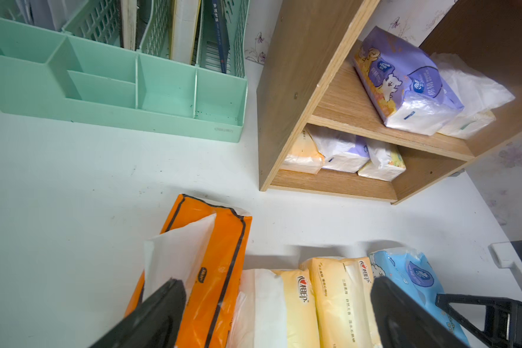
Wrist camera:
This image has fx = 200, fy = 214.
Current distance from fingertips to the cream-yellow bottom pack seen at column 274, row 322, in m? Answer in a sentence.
The distance from the fingertips to the cream-yellow bottom pack seen at column 274, row 322 is 0.146 m.
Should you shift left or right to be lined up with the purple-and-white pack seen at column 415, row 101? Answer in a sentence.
The purple-and-white pack seen at column 415, row 101 is positioned to the gripper's right.
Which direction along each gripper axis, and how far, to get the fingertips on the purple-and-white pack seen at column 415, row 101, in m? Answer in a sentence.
The fingertips will meet the purple-and-white pack seen at column 415, row 101 after a gripper-frame move of 0.165 m right, 0.054 m up and 0.190 m forward.
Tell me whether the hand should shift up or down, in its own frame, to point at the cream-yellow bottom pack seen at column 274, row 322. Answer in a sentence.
To aim directly at the cream-yellow bottom pack seen at column 274, row 322, the end effector must shift, in its own frame, down.
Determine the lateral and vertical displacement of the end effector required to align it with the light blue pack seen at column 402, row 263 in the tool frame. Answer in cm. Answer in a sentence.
Aligning the claw with the light blue pack seen at column 402, row 263 in the gripper frame takes 20.0 cm right and 17.9 cm down.
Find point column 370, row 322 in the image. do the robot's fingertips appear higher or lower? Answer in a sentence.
In the image, the robot's fingertips appear higher than point column 370, row 322.
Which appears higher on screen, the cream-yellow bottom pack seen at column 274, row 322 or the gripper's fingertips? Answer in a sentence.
The gripper's fingertips are higher in the picture.
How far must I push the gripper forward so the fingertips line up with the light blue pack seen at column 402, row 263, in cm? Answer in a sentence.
Only counting the approach direction, the light blue pack seen at column 402, row 263 is forward of the fingertip plane by 16.5 cm.
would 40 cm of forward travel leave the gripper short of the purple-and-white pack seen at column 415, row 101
nope
